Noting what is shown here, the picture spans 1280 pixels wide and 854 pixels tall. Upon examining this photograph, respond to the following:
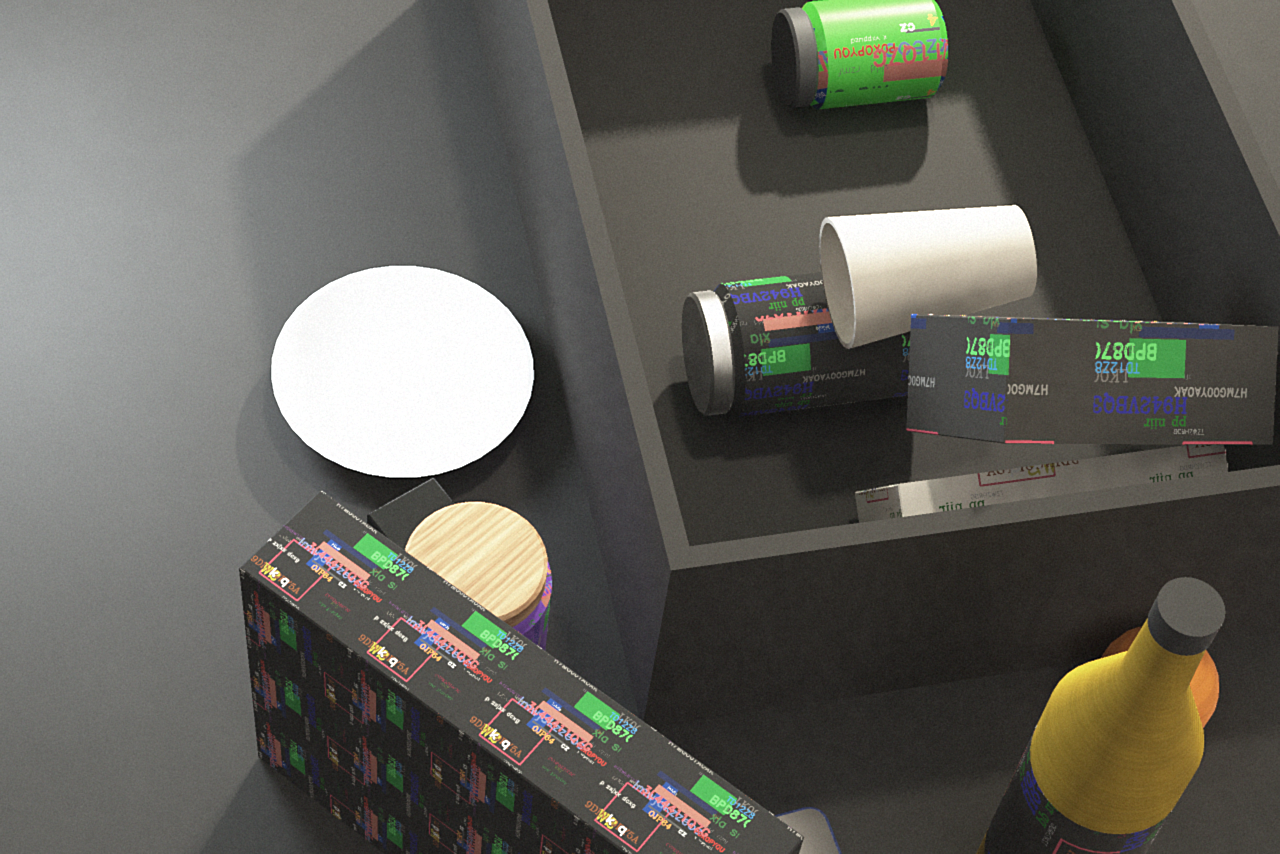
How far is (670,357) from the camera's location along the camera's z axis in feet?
4.819

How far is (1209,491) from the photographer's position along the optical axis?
124.1cm

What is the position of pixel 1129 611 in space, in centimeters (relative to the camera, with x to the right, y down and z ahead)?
(27.3, 10.3, 133.2)

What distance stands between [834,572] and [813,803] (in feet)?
0.514

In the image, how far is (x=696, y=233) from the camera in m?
1.527

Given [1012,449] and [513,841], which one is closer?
[513,841]

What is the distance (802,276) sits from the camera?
1.422 m

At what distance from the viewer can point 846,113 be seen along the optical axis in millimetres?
1596

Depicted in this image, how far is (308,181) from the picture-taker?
1.528 m

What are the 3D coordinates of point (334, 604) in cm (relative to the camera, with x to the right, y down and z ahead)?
(-14.4, 8.4, 112.6)

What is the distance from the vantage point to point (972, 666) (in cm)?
134.8

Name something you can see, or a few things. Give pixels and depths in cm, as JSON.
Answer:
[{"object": "bottle", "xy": [1114, 740], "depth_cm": 110.2}, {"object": "plate", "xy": [402, 371], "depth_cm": 144.5}]

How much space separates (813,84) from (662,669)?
1.508 feet

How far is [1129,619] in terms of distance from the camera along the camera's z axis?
1341 millimetres

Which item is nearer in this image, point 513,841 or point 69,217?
point 513,841

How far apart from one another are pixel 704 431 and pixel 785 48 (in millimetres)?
285

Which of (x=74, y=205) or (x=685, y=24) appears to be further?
(x=685, y=24)

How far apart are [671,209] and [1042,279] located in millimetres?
242
